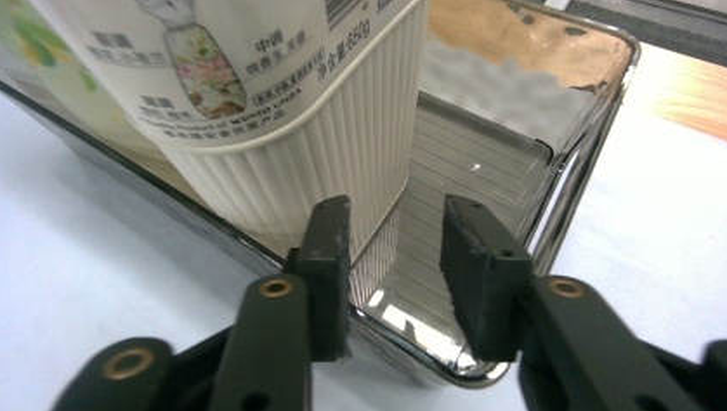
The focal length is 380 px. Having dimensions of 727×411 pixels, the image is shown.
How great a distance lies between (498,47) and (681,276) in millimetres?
143

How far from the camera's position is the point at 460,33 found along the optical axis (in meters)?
0.193

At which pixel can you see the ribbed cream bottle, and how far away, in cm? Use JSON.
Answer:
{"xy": [257, 108], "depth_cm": 7.5}

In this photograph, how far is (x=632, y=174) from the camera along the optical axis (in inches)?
8.20

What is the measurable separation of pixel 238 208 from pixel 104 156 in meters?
0.074

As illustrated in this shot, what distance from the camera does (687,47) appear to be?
1.129 metres

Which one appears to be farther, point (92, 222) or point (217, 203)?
point (92, 222)

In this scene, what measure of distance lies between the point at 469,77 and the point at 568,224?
124 mm

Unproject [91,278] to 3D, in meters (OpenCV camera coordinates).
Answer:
(-0.140, 0.038, 0.193)

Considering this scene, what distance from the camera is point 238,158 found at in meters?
0.085

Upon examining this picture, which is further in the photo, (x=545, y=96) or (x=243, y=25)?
(x=545, y=96)

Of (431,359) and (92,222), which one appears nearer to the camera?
(431,359)

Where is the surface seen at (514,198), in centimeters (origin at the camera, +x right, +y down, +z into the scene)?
(8.2, -0.4, 20.4)

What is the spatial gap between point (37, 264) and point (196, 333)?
100 mm

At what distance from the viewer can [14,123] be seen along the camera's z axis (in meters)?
0.244

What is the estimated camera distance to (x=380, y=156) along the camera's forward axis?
0.478ft

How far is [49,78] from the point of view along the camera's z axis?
109mm

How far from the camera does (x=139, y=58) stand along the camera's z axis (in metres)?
0.060
